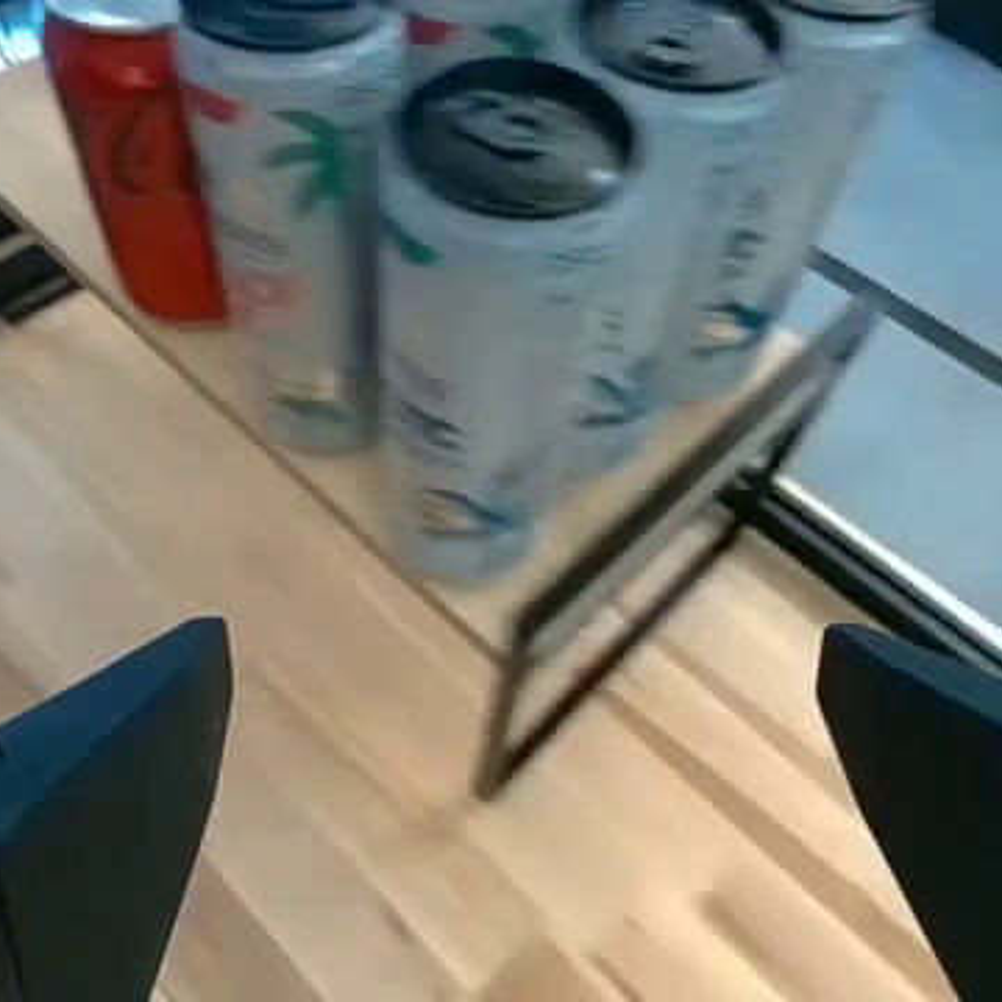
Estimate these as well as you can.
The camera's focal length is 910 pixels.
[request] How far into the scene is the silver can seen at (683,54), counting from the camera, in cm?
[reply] 21.6cm.
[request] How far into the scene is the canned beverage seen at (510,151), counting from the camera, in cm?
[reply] 18.9cm.
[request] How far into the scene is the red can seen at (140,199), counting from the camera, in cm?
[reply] 31.4cm.
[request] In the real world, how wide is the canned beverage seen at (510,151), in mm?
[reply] Looks like 49mm.
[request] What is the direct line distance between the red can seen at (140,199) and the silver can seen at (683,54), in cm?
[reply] I'd say 19.3cm.
